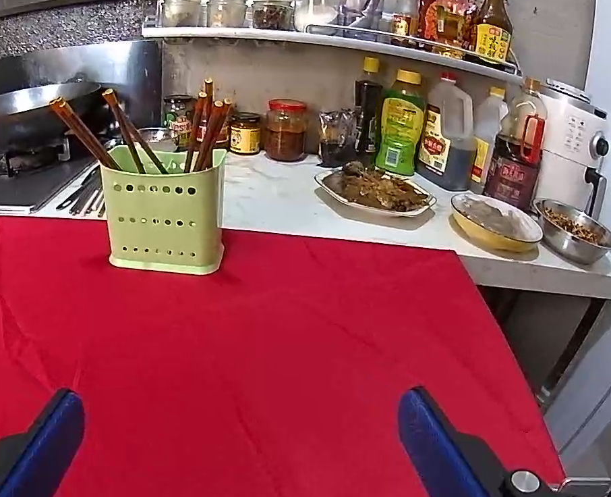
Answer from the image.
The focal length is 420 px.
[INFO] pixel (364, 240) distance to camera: 64 centimeters
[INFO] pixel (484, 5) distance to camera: 74 centimeters
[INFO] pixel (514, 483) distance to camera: 7 centimeters
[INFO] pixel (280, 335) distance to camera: 42 centimeters
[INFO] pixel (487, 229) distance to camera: 65 centimeters
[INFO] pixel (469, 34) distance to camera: 77 centimeters
